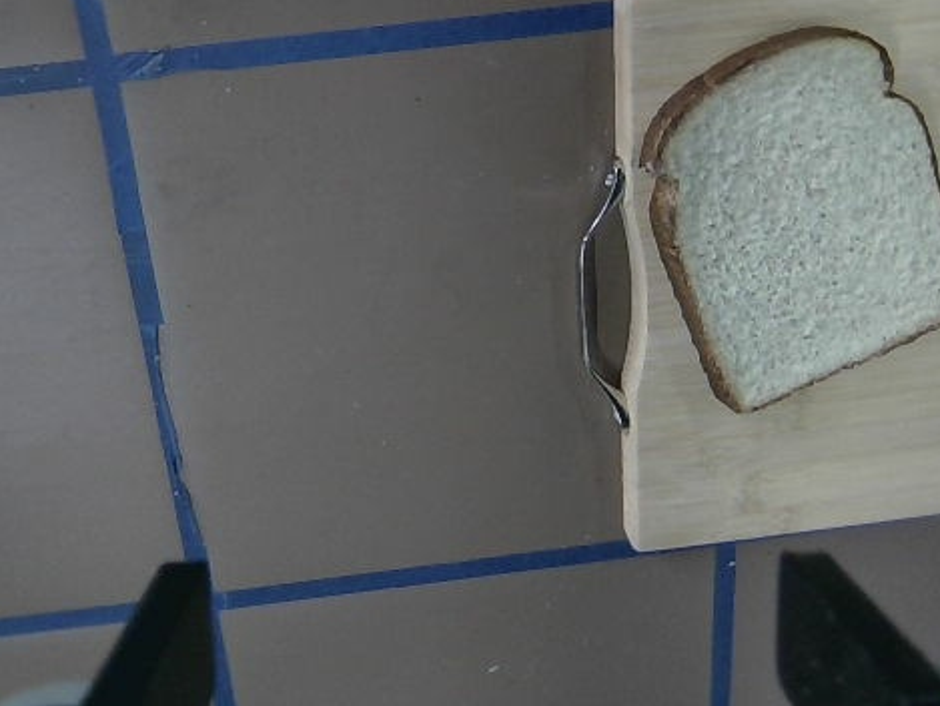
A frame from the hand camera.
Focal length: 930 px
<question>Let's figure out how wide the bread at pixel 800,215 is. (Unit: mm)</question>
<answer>105 millimeters</answer>
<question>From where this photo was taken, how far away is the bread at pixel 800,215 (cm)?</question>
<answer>34.8 centimeters</answer>
